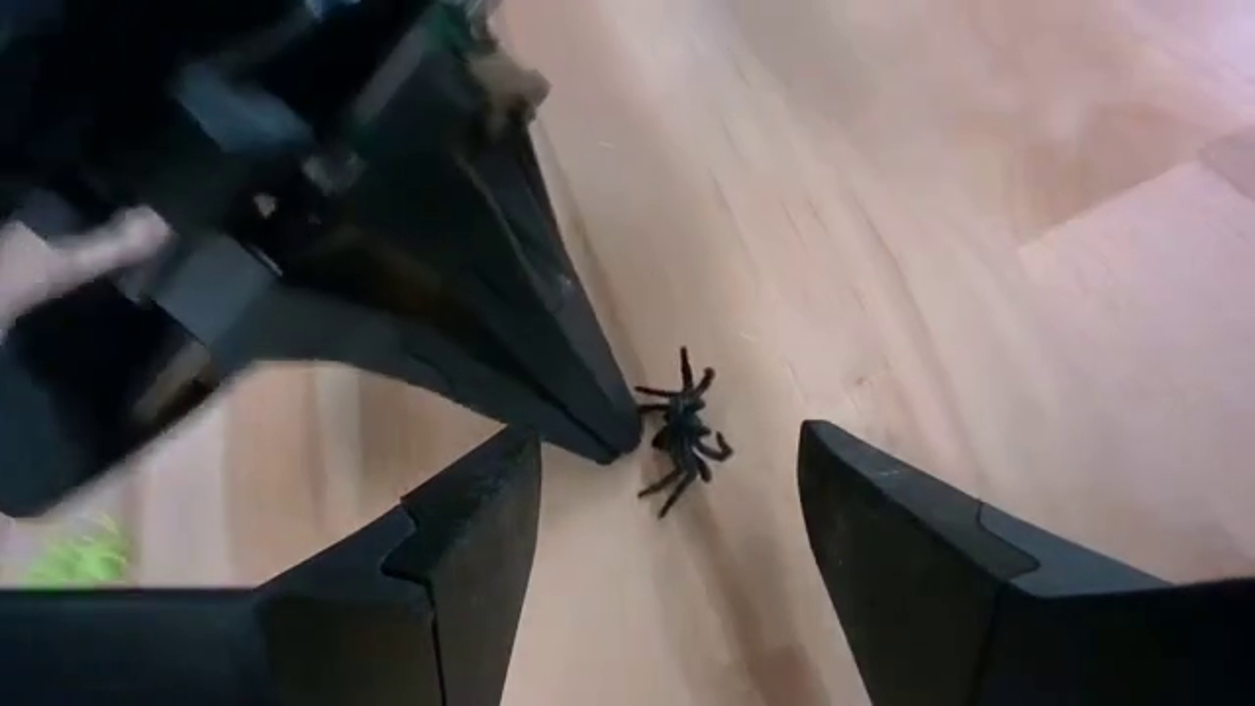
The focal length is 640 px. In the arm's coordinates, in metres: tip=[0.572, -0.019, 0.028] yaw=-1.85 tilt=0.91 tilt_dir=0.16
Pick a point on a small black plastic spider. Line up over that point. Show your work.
Small black plastic spider: at (681, 434)
Where the gripper would land: (730, 481)
Gap right in the picture: about -0.011 m
Gap up in the picture: about 0.012 m
Picture right, in the arm's axes = (cos(yaw), sin(yaw)) = (cos(-1.85), sin(-1.85)) = (-0.276, -0.961)
Picture up, in the arm's axes = (-sin(yaw), cos(yaw)) = (0.961, -0.276)
Move = gap right * picture right + gap up * picture up = -0.011 * (-0.276, -0.961) + 0.012 * (0.961, -0.276) = (0.015, 0.007) m
Target = tip + move = (0.572, -0.019) + (0.015, 0.007) = (0.587, -0.012) m
Length of the move = sqrt(0.015^2 + 0.007^2) = 0.017 m
Lined up already (within 0.02 m)? 0.017 < 0.02, so yes
